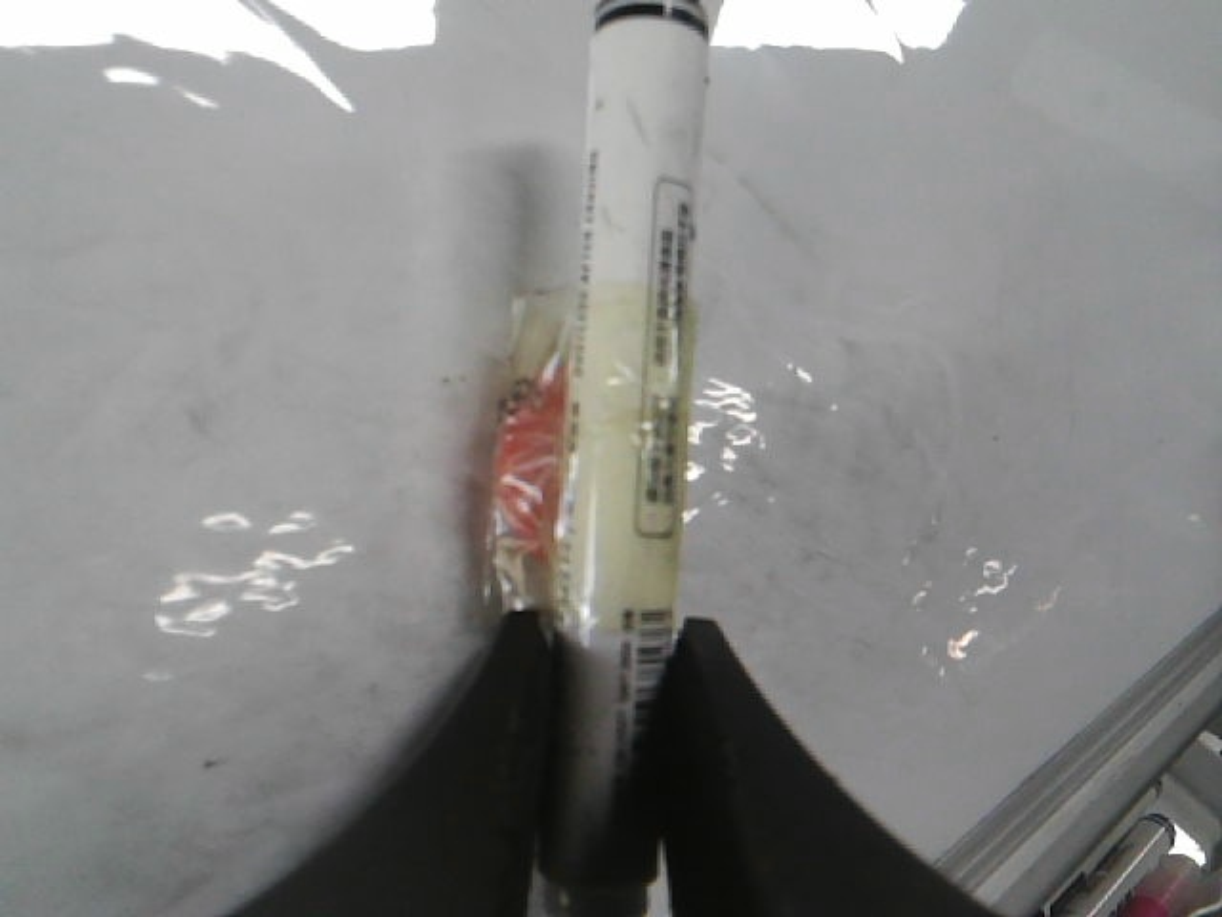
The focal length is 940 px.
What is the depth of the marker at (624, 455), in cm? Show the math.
True span ≈ 1.3 cm
Endpoints: (565, 452), (685, 460)
Span in pixels = √((685 − 565)² + (460 − 452)²) = 120 px
Depth = focal length × true span ÷ span in pixels = 940 × 1.3 ÷ 120 = 10.2 cm
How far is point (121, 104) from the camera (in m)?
0.102
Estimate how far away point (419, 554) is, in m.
0.115
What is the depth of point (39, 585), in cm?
9.2
